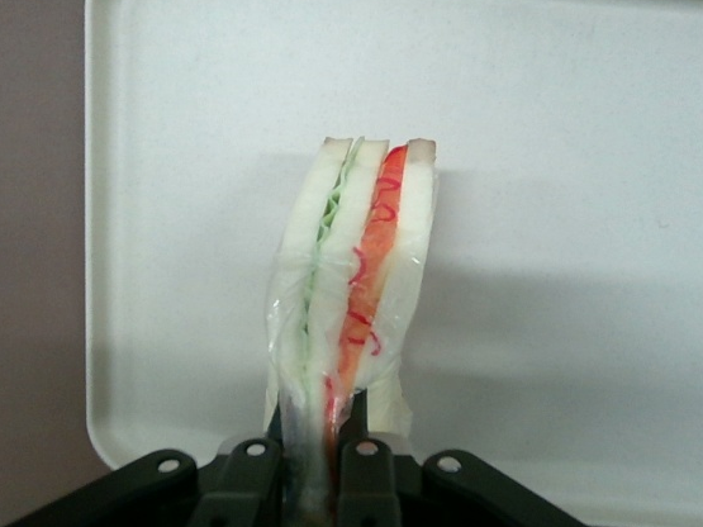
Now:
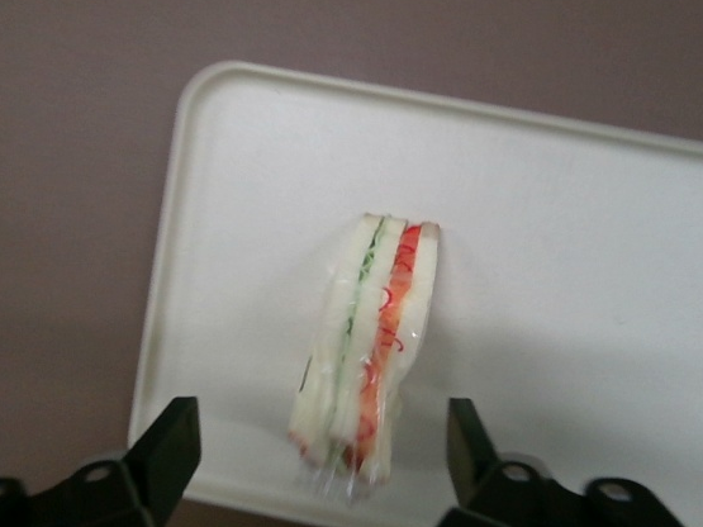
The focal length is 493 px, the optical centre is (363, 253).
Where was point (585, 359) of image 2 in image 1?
[624, 274]
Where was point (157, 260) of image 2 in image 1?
[89, 208]
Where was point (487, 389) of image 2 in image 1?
[508, 322]
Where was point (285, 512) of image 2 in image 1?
hidden
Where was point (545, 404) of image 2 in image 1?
[578, 333]
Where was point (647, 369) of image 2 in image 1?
[699, 278]
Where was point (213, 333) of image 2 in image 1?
[171, 291]
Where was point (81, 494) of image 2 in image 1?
on the gripper
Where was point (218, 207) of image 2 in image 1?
[155, 133]
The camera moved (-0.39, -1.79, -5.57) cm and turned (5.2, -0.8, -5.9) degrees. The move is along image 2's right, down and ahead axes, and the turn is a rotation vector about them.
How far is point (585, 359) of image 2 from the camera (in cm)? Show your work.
Same point in image 1: (624, 274)
Lens distortion: small
With the camera's turn undone = (624, 274) rotated by (-5.2, 0.8, 5.9) degrees = (630, 347)
Parallax in x = 630 - 585 = 45 px
Pixels from centre = 630 - 363 = 267 px
Depth = (focal length * move right - pixels from centre * move ahead) / parallax = (493 * (-0.39) - 267 * (-5.57)) / 45 = (-192.27 - (-1487.19)) / 45 = 1294.92 / 45 = 28.8 cm
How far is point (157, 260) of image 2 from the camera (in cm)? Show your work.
Same point in image 1: (89, 208)
Lens distortion: small
With the camera's turn undone = (89, 208) rotated by (-5.2, 0.8, 5.9) degrees = (103, 226)
Parallax in x = 103 - 157 = -54 px
Pixels from centre = 103 - 363 = -260 px
Depth = (focal length * move right - pixels from centre * move ahead) / parallax = (493 * (-0.39) - (-260) * (-5.57)) / (-54) = (-192.27 - 1448.2) / (-54) = -1640.47 / (-54) = 30.4 cm
